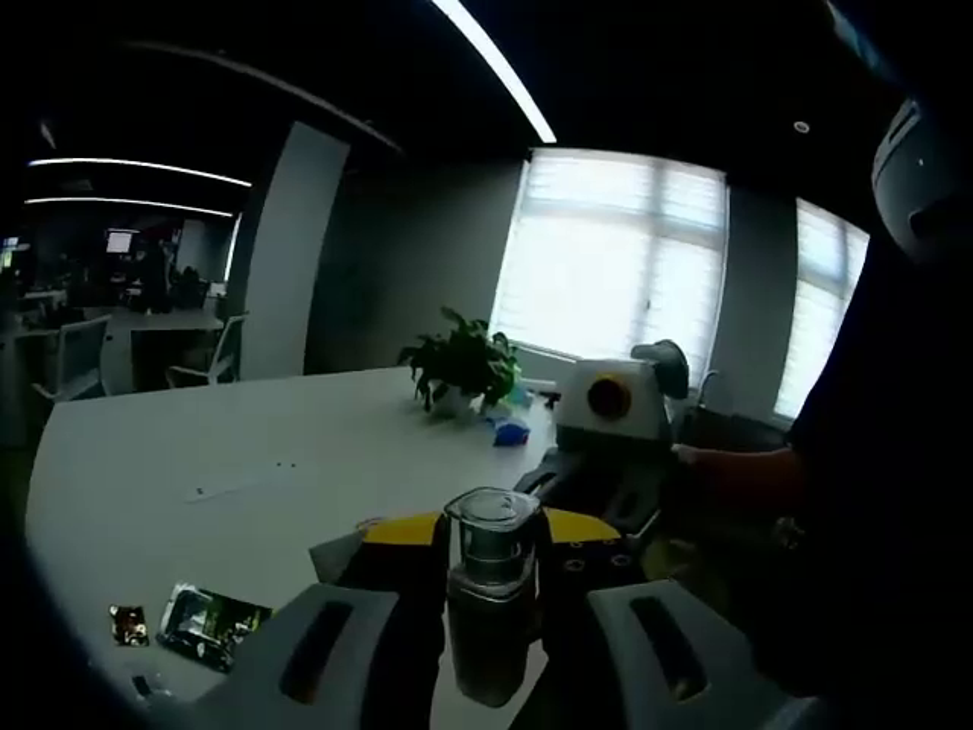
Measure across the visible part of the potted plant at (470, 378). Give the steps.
Actual size ≈ 35.1 cm
Endpoints: (424, 335), (498, 403)
Size in the image = √((498 - 424)² + (403 - 335)²) = 100 px
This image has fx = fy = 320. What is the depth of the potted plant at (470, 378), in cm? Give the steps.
Depth = focal length · actual size / size in the image = 320 · 35.1 / 100 = 112.3 cm
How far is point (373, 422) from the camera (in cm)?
90.4
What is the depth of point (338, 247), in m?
3.309
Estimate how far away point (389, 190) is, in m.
2.999
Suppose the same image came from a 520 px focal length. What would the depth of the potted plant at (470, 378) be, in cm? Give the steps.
Depth = focal length · actual size / size in the image = 520 · 35.1 / 100 = 182.5 cm
